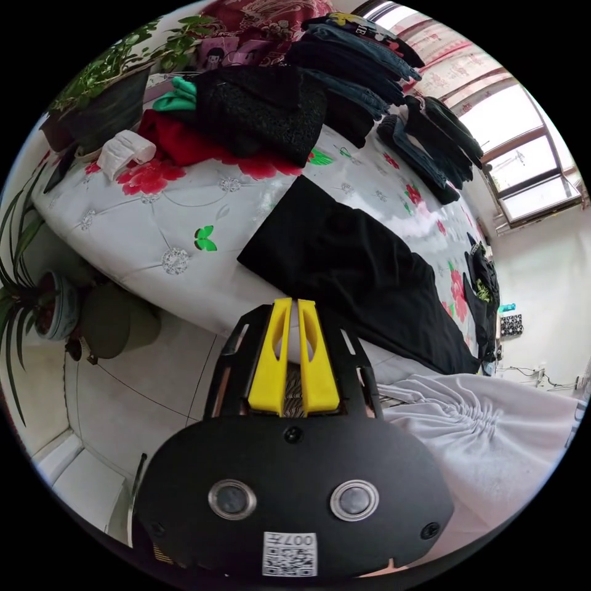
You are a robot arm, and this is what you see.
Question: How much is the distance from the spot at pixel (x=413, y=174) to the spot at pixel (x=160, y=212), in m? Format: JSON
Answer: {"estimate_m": 1.022}

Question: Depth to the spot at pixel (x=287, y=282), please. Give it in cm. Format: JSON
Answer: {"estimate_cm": 22.5}

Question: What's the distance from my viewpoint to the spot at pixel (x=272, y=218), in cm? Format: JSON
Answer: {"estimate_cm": 22.4}

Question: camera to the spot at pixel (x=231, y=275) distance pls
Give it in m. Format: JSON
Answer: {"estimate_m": 0.231}

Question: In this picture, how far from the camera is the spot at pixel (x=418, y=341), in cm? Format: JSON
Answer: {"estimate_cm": 34.3}

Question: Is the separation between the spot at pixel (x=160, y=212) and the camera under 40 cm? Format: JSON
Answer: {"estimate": true}

